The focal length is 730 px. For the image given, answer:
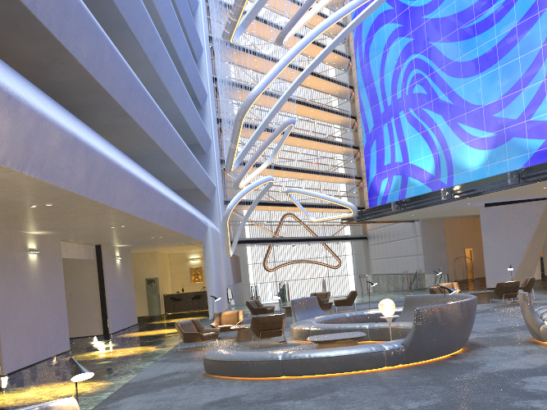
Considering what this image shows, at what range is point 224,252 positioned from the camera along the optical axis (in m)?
41.8

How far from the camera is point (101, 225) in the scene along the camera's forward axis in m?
19.4

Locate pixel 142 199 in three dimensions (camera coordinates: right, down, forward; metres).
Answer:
(-3.16, -0.11, 17.80)

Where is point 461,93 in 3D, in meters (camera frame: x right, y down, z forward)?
(8.51, -5.02, 33.02)

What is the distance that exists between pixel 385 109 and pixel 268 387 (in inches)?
1214

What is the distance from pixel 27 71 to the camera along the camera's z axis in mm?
16664

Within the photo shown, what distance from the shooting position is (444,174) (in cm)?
3474

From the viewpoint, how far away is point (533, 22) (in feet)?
91.8

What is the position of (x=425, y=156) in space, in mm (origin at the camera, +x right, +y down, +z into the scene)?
(7615, -2439, 36413)

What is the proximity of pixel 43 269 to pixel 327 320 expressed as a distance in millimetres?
8061

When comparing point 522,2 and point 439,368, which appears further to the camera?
point 522,2

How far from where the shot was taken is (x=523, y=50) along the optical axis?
28621mm

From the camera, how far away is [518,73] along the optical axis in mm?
28970

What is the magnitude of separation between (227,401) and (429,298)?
22.5ft

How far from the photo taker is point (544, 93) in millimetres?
27473

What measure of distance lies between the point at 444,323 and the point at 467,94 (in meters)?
22.1

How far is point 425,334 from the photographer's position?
12173 millimetres

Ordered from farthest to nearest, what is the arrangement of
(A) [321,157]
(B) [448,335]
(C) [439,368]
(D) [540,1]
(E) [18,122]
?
(A) [321,157], (D) [540,1], (B) [448,335], (C) [439,368], (E) [18,122]

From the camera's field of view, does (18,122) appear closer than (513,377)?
Yes

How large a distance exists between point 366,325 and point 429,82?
2189 cm

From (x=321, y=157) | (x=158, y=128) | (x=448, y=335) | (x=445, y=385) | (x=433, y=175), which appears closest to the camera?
(x=445, y=385)

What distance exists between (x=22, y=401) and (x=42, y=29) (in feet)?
22.4

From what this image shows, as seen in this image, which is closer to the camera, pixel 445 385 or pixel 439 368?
pixel 445 385
